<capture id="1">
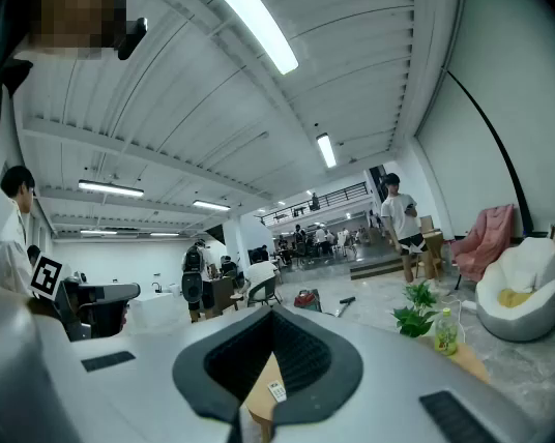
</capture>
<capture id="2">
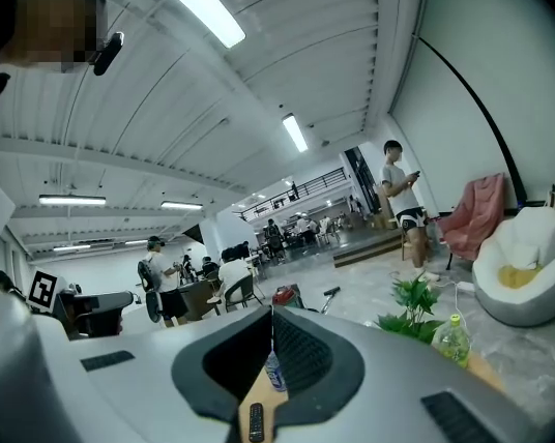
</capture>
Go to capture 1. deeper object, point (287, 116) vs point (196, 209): point (196, 209)
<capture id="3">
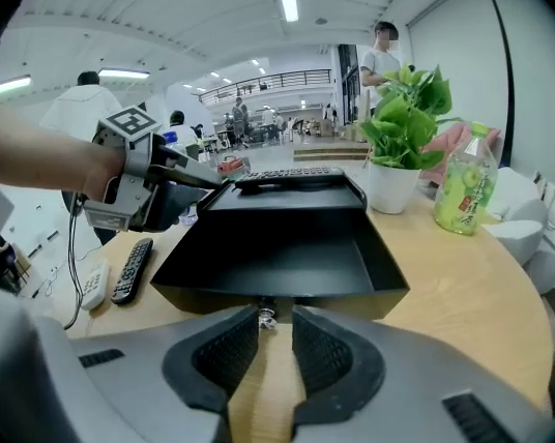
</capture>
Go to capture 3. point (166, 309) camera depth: 0.16 m
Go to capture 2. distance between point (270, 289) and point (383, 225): 3.57 m
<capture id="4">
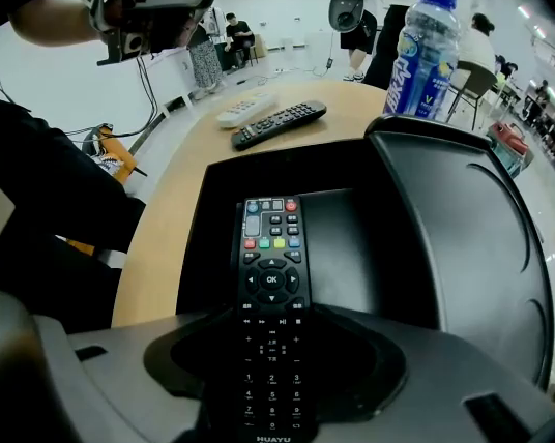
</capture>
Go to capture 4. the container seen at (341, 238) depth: 0.12 m
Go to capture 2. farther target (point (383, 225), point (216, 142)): point (383, 225)
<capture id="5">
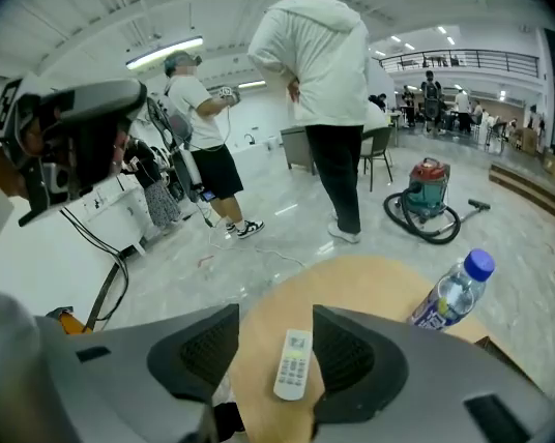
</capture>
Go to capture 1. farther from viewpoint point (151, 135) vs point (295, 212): point (295, 212)
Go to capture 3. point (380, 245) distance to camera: 0.15 m
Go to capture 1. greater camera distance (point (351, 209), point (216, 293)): point (351, 209)
